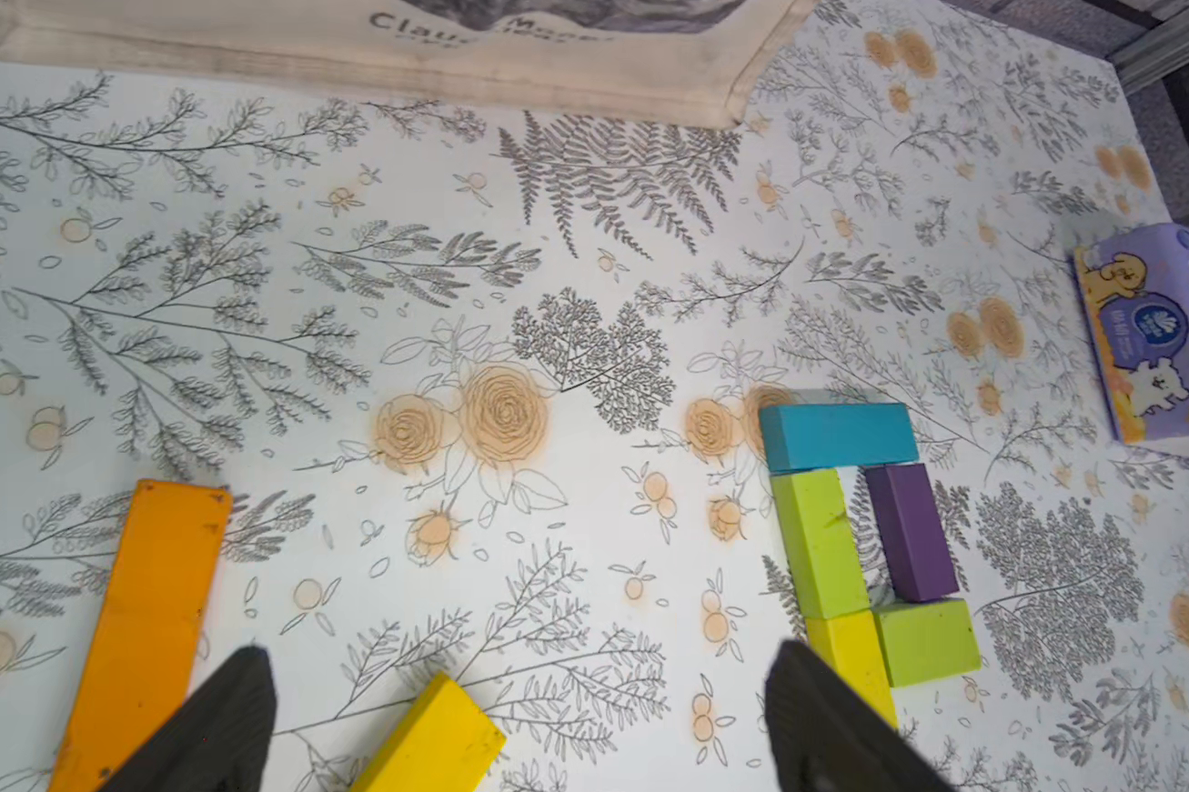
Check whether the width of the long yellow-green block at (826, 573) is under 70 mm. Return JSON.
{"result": true}
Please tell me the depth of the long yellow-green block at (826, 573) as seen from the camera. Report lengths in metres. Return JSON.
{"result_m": 0.281}
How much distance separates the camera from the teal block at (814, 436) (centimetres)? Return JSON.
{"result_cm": 30.2}
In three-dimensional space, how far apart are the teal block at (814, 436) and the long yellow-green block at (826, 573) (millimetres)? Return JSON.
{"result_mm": 59}
